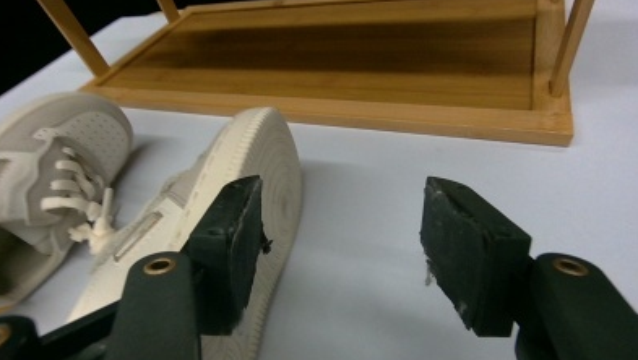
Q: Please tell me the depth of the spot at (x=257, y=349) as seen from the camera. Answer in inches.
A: 6.2
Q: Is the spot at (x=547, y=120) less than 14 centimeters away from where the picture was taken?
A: No
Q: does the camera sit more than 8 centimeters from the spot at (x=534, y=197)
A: Yes
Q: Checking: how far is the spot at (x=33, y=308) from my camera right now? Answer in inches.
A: 8.1
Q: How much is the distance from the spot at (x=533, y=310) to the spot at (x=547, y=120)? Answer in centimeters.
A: 17.8
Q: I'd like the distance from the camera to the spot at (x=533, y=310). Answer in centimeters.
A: 6.7
